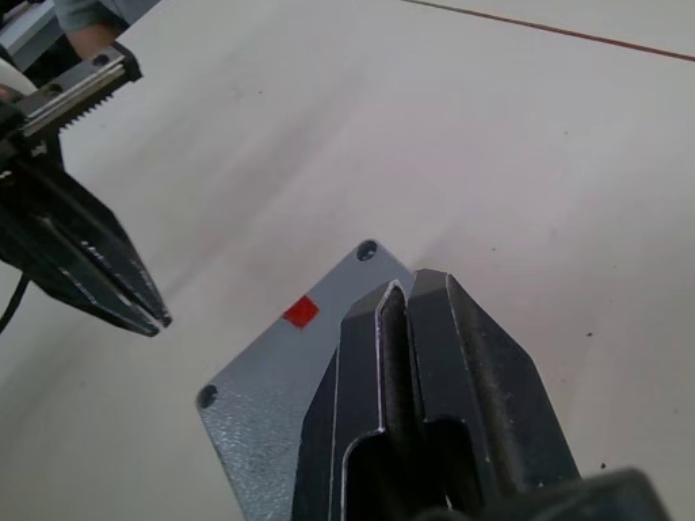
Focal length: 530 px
From where this photo was taken, how far away is the point at (523, 370)? In millimeters, please. Number only.
Answer: 69
Is it more than 300 millimetres from the camera to the point at (323, 311)? True or false?
Answer: False
Say the depth of the point at (320, 209). In millimeters, please. Number only.
Answer: 278
Let me know whether the point at (308, 452) is farther from the camera than 160 millimetres. True or false?
Answer: False
What's the range from the camera to the point at (355, 168)? In millimeters, please. Number only.
Answer: 292
Between the point at (564, 249) and the point at (30, 264), which is nearer the lens?
Answer: point at (30, 264)
